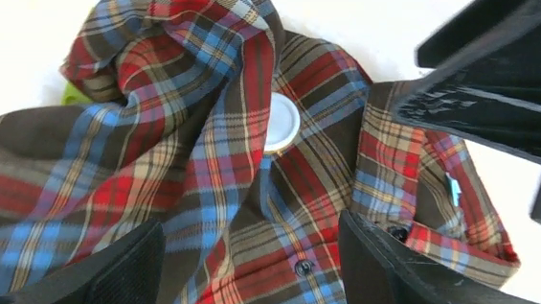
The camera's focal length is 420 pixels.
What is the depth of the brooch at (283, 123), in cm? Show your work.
Physical size ~ 3.5 cm
Edges: (280, 151), (287, 97)
Size in pixels = sqrt((287 - 280)**2 + (151 - 97)**2) = 54 px
Depth = focal length * physical size / size in pixels = 420 * 3.5 / 54 = 27.2 cm
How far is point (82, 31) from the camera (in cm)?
21.8
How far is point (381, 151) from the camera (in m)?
0.292
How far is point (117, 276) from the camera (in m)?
0.095
